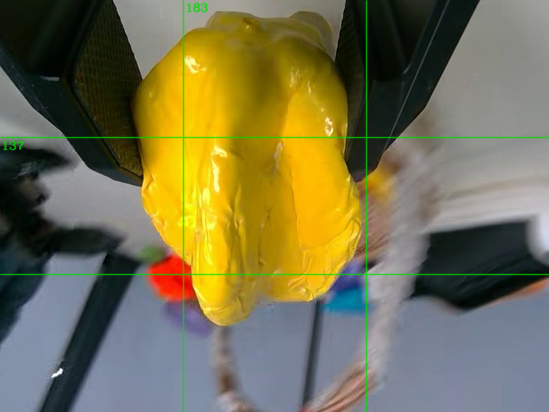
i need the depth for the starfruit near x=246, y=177 6 cm
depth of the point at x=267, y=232 8 cm
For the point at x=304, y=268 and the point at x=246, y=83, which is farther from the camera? the point at x=304, y=268
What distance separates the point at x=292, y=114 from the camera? 7 cm
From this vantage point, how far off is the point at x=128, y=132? 8 cm
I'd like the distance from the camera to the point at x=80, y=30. 6 cm
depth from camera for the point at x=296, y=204 8 cm
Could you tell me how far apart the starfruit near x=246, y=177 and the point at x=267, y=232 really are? 2 cm
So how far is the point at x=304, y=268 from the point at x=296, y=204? 2 cm
